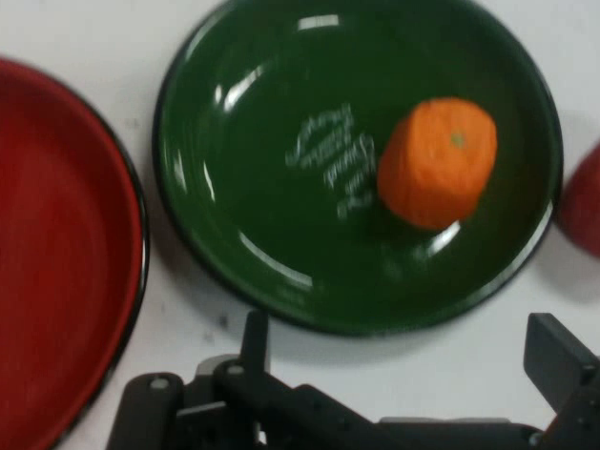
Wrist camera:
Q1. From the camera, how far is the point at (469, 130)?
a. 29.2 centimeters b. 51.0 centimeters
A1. a. 29.2 centimeters

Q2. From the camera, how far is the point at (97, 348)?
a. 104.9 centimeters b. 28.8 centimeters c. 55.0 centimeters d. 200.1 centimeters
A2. b. 28.8 centimeters

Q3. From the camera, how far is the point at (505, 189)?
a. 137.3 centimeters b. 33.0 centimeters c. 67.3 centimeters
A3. b. 33.0 centimeters

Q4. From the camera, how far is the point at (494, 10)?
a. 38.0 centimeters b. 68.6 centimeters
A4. a. 38.0 centimeters

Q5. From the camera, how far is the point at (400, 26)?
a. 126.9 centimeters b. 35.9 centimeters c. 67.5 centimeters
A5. b. 35.9 centimeters

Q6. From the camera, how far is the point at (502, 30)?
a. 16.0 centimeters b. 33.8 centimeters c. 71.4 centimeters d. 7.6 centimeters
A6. b. 33.8 centimeters

